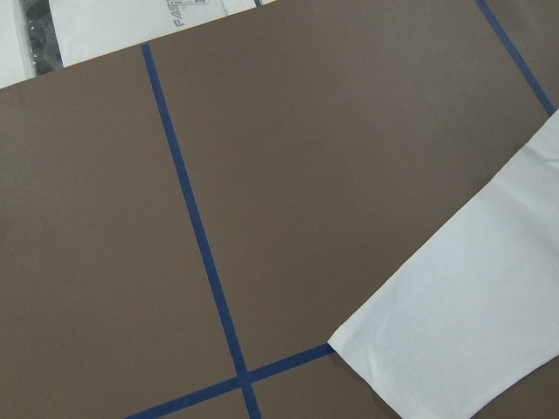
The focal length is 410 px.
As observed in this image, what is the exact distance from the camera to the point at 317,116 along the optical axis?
45.0 centimetres

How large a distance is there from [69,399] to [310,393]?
0.221m

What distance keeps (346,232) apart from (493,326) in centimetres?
15.9

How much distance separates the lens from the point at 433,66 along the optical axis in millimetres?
463

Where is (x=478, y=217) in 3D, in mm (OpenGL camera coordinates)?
(199, -6, -407)

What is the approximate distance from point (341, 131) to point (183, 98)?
7.16 inches

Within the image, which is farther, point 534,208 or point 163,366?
point 534,208

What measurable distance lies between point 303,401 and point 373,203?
0.201m

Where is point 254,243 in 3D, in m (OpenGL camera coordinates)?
(-0.025, -0.031, -0.409)

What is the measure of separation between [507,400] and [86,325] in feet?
1.292

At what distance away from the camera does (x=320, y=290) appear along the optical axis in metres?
0.393

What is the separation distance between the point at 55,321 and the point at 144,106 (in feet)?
0.802

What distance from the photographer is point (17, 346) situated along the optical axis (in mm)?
388

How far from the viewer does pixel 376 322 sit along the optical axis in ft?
1.252

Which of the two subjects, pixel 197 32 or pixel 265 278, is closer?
pixel 265 278

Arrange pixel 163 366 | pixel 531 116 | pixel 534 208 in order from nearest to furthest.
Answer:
pixel 163 366 < pixel 534 208 < pixel 531 116

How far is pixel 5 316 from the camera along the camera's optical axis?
0.397 m

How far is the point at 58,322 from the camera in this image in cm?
39.3

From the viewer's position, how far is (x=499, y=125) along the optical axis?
43.8cm

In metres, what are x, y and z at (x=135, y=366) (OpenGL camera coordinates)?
(-0.134, -0.144, -0.378)

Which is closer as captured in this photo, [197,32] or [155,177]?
[155,177]

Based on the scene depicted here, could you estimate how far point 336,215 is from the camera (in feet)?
1.360

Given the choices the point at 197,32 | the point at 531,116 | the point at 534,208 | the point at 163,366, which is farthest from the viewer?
the point at 197,32
